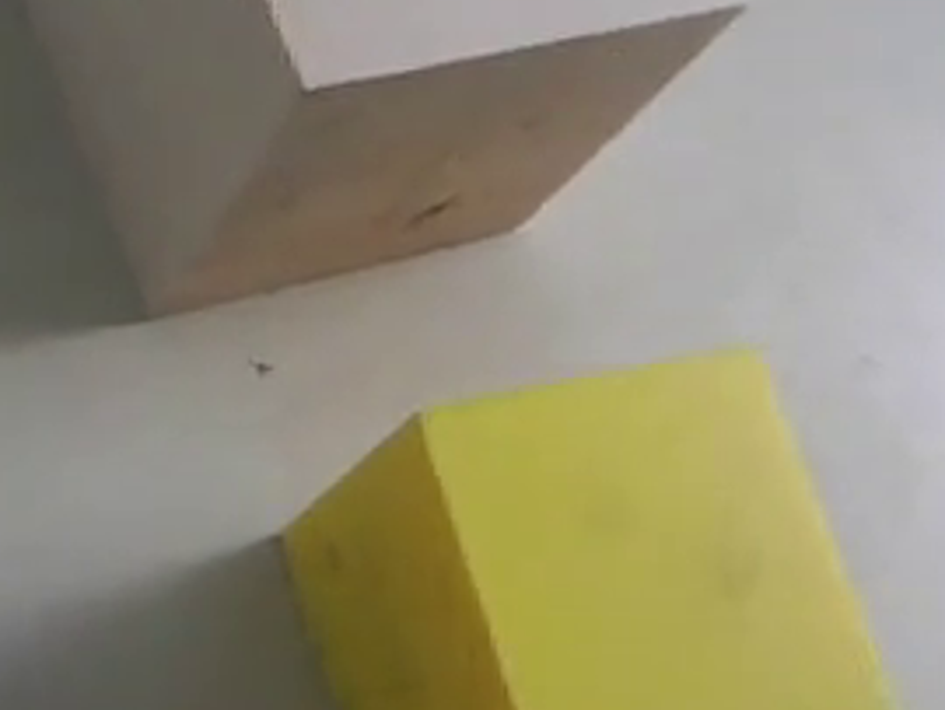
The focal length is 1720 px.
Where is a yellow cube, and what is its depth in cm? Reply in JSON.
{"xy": [579, 592], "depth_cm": 23.5}
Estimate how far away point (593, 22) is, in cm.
24.6
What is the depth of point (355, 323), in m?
0.307
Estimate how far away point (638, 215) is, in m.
0.342
